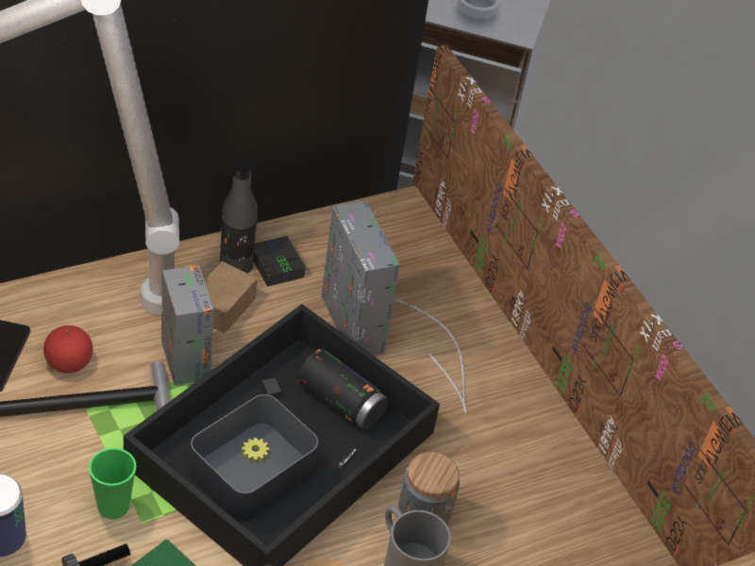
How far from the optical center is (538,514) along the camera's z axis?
2.27m

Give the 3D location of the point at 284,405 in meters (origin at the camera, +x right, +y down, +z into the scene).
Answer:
(-0.152, 0.199, 2.360)

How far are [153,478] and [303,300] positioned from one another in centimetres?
48.0

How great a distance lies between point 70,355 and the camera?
2.31 metres

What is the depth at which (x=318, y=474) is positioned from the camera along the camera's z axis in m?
2.27

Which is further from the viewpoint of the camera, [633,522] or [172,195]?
[172,195]

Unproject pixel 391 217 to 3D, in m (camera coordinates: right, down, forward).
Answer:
(0.026, -0.123, 2.710)

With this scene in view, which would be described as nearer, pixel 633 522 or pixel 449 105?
pixel 633 522

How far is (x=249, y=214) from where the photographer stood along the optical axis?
2462mm

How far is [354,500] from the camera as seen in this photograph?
88.11 inches

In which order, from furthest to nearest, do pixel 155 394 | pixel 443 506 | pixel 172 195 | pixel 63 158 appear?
1. pixel 172 195
2. pixel 63 158
3. pixel 155 394
4. pixel 443 506

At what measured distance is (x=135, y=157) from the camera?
7.317 feet

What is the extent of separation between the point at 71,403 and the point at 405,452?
1.754ft

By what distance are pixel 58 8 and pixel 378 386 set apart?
0.80 m

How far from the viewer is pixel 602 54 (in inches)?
177.82

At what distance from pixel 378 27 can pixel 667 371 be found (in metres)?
0.85

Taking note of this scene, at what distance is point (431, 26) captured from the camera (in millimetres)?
3408
